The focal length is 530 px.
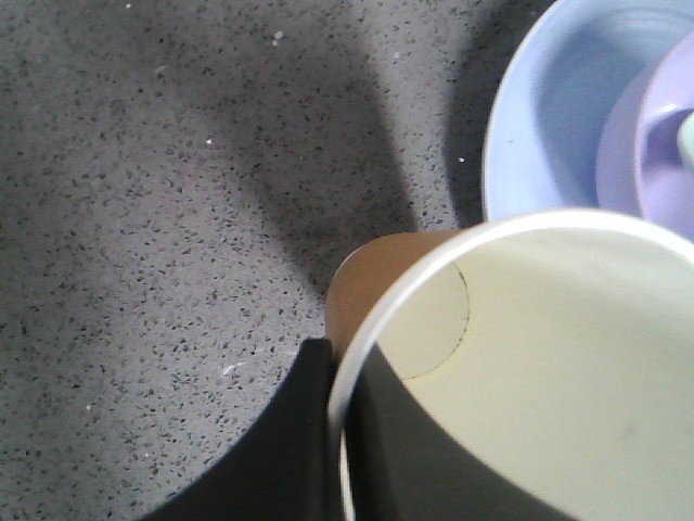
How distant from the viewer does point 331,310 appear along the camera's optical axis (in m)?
0.17

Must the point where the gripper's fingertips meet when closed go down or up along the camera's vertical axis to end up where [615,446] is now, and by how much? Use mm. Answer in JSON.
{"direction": "down", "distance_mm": 21}

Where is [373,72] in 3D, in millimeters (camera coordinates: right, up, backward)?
(18, 79, -256)

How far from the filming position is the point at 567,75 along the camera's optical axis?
259 mm

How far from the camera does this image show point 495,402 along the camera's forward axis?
16.5 centimetres

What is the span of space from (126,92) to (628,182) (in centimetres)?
21.9

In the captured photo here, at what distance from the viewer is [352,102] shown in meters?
0.25

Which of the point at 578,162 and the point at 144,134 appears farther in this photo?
the point at 578,162

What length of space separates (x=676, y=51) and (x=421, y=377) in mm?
172

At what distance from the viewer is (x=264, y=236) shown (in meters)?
0.24

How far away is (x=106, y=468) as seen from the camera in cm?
22.7

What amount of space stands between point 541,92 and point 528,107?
0.01 m

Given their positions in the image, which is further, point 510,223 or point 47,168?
point 47,168

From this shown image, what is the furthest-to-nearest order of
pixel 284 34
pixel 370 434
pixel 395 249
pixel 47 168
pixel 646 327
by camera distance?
pixel 284 34 → pixel 47 168 → pixel 395 249 → pixel 646 327 → pixel 370 434

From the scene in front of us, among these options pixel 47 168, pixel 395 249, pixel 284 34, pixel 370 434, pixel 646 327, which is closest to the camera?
pixel 370 434

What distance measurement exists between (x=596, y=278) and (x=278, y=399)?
8.3cm

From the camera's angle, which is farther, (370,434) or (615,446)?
(615,446)

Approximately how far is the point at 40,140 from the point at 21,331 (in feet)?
0.26

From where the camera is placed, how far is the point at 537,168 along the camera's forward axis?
0.25 metres

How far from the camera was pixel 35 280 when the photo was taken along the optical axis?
22.4 centimetres

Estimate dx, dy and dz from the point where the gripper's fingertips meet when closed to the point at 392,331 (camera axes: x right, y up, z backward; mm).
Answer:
(21, -7, -86)

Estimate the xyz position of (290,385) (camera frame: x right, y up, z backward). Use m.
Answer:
(-0.008, -0.026, -0.093)

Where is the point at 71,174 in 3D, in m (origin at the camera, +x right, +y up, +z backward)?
(-0.113, 0.027, -0.229)

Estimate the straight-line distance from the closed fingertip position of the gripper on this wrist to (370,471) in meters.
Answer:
0.05

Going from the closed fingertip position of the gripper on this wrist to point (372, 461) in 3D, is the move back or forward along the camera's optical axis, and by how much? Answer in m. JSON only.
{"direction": "back", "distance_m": 0.049}

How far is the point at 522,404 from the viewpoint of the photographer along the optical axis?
0.16m
